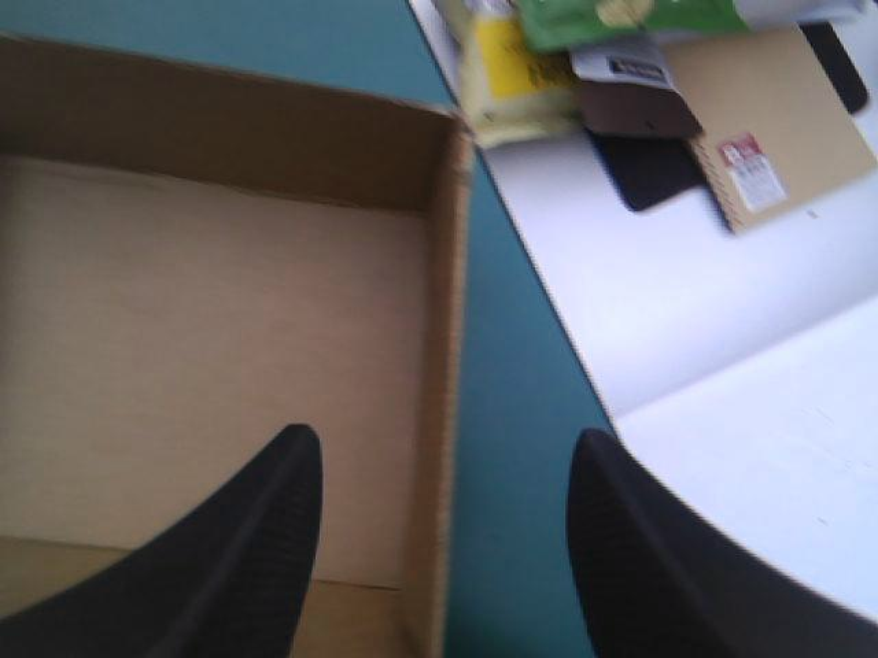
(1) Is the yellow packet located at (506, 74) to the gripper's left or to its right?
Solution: right
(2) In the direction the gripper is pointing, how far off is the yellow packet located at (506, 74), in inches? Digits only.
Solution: 13.8
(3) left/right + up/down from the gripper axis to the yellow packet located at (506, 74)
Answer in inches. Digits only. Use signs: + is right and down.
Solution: 1.6, -2.1
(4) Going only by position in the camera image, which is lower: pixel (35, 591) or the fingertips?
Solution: pixel (35, 591)
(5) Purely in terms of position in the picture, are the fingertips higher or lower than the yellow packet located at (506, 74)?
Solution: lower
